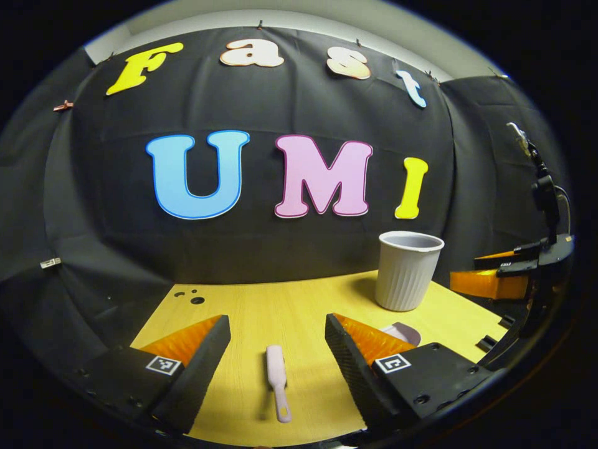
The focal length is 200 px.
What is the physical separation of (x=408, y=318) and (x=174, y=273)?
822 mm

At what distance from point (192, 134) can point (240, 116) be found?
0.515 feet

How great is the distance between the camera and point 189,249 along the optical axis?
1.970 feet

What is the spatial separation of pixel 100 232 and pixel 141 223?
0.21m

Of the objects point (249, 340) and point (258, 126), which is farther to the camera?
point (258, 126)

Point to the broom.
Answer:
(276,380)

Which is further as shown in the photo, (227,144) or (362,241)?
(362,241)

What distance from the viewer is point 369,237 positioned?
0.76 metres

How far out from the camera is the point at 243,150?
21.14 inches

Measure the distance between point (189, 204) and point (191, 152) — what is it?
0.18 meters

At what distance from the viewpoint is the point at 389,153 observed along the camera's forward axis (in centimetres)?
64.0

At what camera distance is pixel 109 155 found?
1.318 ft

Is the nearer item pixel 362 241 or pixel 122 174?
pixel 122 174

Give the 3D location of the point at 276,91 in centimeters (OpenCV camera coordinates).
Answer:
(-5.2, -48.1, 49.9)

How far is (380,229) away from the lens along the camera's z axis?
2.477 ft

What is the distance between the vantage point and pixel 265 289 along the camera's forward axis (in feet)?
2.27

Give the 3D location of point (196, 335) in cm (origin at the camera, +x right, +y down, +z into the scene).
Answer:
(-6.7, 8.7, 10.3)

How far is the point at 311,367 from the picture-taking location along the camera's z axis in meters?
0.33
